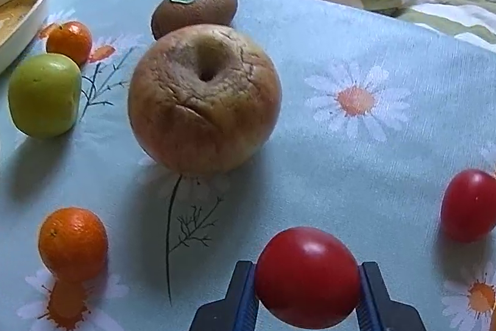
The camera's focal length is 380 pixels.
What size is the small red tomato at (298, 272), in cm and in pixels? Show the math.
Real size ≈ 3.2 cm
Edge pixels: (263, 249), (354, 309)
Size in pixels = √((354 − 263)² + (309 − 249)²) = 109 px
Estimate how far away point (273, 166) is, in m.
0.192
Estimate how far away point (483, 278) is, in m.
0.160
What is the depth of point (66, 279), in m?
0.146
